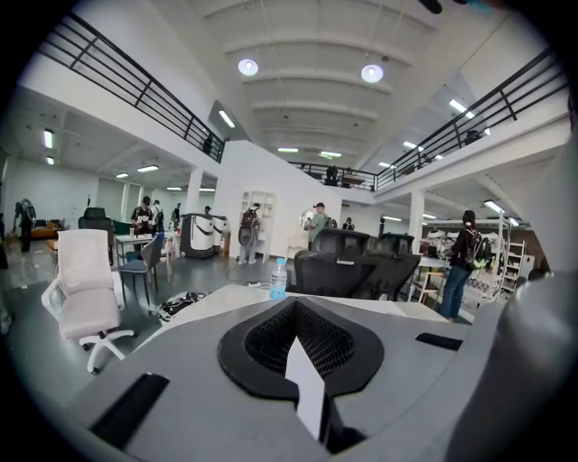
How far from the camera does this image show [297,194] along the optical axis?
356.0 cm

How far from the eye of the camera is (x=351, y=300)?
0.663 metres

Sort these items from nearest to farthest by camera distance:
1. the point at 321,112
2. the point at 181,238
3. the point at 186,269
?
the point at 186,269 < the point at 181,238 < the point at 321,112

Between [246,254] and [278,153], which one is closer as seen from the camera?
[246,254]

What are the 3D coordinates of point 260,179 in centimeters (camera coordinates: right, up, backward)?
(-90.1, 144.0, -357.1)

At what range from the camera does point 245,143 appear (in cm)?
360.5

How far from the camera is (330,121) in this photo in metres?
4.483

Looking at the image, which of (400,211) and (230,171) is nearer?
(230,171)

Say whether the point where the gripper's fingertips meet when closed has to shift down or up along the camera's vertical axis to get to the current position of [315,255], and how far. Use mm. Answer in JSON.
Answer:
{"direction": "down", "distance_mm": 75}

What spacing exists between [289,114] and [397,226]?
19.984 feet

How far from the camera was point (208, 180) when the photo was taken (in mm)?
4128

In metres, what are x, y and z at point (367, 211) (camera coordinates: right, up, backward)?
(2.787, 0.751, -4.799)

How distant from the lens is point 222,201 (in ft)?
11.957

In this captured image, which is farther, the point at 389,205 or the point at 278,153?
the point at 278,153

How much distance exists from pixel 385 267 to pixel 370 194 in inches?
176.75

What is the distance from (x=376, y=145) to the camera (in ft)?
14.422

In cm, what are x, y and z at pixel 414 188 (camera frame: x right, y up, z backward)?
(294.3, 105.2, -259.5)

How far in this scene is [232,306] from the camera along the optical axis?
49.2 cm

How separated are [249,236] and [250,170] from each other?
1959 millimetres

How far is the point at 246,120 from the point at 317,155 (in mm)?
3851

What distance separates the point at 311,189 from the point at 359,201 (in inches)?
84.70

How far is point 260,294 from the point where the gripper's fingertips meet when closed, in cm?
59.4

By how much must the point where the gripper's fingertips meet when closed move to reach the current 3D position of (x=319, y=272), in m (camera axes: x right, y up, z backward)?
(0.143, -0.185, -0.664)

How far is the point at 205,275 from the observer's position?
2.023 m

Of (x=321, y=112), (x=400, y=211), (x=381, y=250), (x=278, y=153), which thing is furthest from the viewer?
(x=278, y=153)

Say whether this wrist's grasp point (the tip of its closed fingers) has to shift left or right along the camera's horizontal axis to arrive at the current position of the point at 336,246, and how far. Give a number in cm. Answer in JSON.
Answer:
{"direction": "right", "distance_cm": 22.2}

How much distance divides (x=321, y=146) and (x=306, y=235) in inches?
203.91
